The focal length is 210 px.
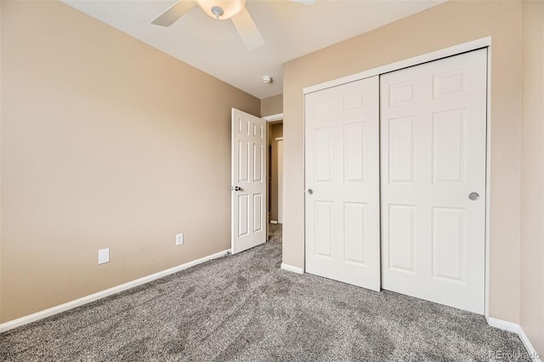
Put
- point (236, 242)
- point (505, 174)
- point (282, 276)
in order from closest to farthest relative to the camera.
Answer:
point (505, 174) → point (282, 276) → point (236, 242)

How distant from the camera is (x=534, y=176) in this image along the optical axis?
4.00ft

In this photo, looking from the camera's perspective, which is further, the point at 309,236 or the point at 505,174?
the point at 309,236

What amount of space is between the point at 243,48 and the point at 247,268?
94.6 inches

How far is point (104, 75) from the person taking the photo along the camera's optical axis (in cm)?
187

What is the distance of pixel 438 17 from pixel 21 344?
3.67 metres

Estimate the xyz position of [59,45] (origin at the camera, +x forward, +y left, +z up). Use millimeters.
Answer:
(1647, 1650, 1051)

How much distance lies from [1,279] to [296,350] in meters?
1.98

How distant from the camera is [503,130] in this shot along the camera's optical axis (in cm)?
144

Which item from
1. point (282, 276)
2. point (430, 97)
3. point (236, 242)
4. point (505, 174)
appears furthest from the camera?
point (236, 242)

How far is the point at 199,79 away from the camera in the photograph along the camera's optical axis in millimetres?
2662

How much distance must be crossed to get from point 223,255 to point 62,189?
6.01 feet

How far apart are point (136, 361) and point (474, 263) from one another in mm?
2319

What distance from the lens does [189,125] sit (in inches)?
101

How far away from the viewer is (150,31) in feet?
6.49

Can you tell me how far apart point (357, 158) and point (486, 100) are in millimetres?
962

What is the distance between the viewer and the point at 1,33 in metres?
1.42

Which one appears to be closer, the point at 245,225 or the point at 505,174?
the point at 505,174

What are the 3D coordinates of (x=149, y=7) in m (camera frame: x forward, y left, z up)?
(1.69, 0.97, 1.38)

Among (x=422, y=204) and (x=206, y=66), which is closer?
(x=422, y=204)

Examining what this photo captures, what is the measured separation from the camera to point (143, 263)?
2139 mm

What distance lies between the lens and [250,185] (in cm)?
318

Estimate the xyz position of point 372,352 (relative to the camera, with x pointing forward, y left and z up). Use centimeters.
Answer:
(123, -58, -99)
